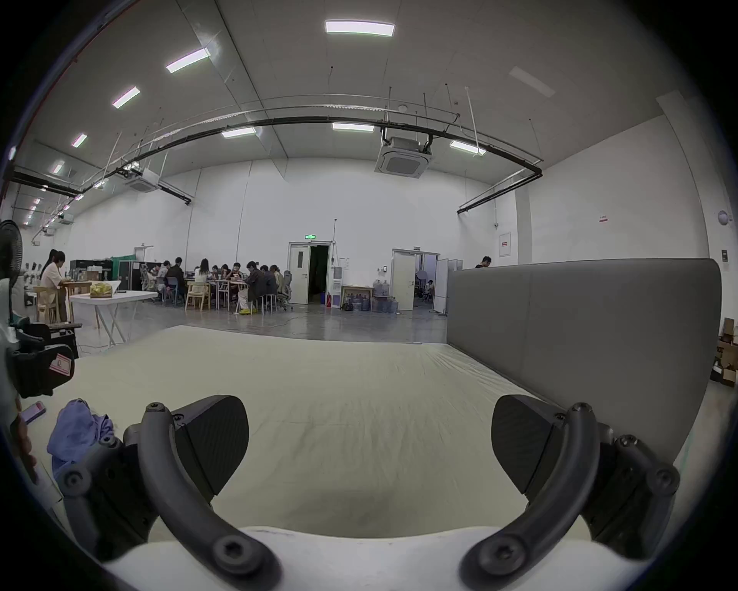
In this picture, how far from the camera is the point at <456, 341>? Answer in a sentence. The z-distance from the camera to the point at <456, 341> is 1301 millimetres.
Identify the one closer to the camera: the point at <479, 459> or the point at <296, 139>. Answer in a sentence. Comparing the point at <479, 459> with the point at <296, 139>, the nearer to the camera is the point at <479, 459>.
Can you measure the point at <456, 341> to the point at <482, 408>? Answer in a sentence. The distance from the point at <456, 341> to the point at <482, 408> is 737 millimetres.
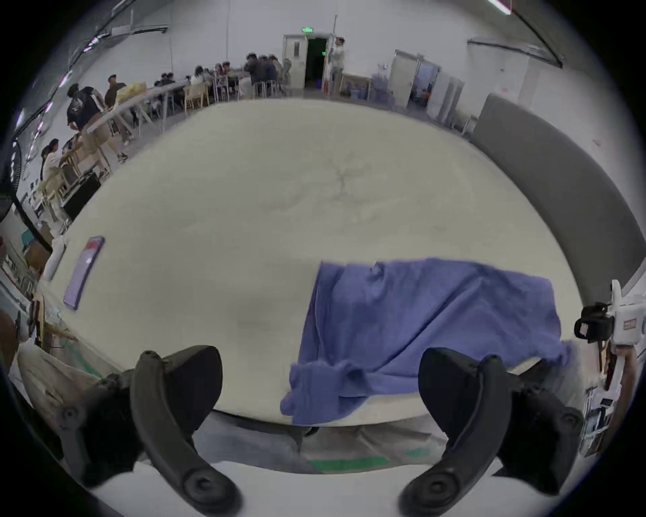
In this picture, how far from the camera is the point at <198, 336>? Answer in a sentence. The z-distance from the camera to the point at <198, 336> is 178 millimetres.
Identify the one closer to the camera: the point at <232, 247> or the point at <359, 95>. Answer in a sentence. Comparing the point at <232, 247> with the point at <359, 95>, the nearer to the camera is the point at <232, 247>.
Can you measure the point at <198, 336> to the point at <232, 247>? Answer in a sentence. The distance from the point at <198, 336> to the point at <232, 247> is 122 millimetres.
